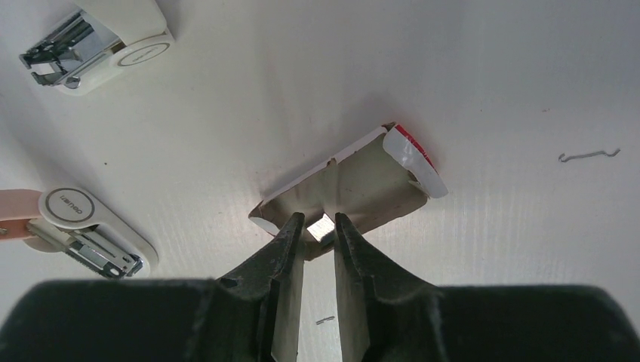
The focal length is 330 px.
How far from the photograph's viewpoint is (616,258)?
0.146m

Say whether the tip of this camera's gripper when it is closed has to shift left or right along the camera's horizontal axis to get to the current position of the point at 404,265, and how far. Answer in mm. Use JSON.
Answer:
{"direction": "right", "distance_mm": 43}

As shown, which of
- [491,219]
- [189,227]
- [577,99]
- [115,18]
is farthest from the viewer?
[189,227]

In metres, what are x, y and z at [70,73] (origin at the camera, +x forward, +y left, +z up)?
(0.132, 0.104, 0.044)

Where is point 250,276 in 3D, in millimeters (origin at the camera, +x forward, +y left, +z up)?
(78, 17, -23)

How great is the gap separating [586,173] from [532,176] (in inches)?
0.80

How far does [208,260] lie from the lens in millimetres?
182

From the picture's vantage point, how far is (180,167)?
15.9cm

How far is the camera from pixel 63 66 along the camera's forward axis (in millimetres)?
134

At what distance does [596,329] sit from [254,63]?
13.2 centimetres

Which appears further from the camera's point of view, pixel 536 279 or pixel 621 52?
pixel 536 279

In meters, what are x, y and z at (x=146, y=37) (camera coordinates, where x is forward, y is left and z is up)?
(0.117, 0.064, 0.052)

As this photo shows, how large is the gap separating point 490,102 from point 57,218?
201 millimetres

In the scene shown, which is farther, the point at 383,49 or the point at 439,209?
the point at 439,209

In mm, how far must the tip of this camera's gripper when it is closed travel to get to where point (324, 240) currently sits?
17

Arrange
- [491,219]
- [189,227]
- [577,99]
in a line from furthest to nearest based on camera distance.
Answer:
[189,227] > [491,219] > [577,99]

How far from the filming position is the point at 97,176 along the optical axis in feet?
0.554

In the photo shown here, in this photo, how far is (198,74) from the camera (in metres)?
0.139

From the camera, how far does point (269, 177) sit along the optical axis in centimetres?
15.4

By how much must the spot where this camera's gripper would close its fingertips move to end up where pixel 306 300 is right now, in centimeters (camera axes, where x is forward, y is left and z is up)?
(3.4, 0.7, -5.0)

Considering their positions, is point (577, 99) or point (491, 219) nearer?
point (577, 99)

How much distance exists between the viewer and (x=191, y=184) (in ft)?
0.533

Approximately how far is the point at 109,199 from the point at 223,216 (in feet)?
0.212

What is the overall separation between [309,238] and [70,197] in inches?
4.87

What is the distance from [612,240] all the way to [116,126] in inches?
9.22

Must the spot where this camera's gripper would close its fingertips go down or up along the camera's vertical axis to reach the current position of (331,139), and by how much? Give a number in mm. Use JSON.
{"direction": "up", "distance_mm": 35}

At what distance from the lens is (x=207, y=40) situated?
13.2 cm
